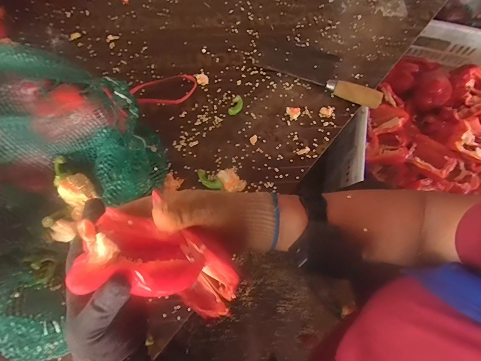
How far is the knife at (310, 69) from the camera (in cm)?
55.6
